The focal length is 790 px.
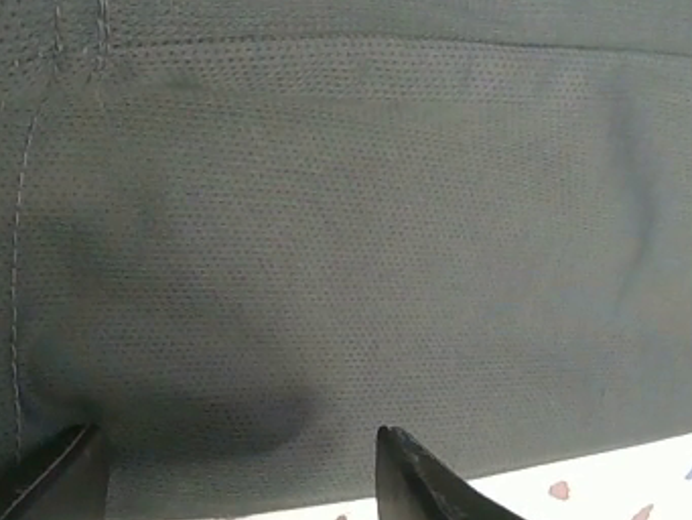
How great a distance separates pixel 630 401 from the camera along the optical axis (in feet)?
0.717

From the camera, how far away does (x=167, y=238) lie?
0.138m

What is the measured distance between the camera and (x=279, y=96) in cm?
13.9

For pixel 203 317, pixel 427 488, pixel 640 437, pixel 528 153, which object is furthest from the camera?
pixel 640 437

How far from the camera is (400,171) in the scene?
0.159m

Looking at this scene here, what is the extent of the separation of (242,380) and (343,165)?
0.046 meters

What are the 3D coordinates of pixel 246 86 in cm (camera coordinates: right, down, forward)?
(-1.7, -2.9, 13.5)

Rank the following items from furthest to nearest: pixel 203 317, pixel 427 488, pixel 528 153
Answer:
pixel 528 153, pixel 203 317, pixel 427 488

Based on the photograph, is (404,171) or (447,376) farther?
(447,376)

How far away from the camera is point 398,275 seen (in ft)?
0.546

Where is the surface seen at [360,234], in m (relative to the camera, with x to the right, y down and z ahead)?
(0.003, -0.005, 0.158)

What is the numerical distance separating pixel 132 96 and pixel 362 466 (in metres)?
0.096

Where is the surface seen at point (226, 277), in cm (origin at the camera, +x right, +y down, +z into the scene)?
(-2.2, 0.3, 14.5)

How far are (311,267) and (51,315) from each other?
5.0 cm

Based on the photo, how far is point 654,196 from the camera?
0.195 m

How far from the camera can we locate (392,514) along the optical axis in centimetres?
12.6

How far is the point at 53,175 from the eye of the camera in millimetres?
124

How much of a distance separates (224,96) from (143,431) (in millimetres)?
65

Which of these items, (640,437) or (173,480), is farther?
(640,437)

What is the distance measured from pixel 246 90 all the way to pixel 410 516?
74mm

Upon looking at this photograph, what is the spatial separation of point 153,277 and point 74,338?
0.057 ft

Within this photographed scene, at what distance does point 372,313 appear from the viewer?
16.6 cm

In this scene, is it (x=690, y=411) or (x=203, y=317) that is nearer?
(x=203, y=317)
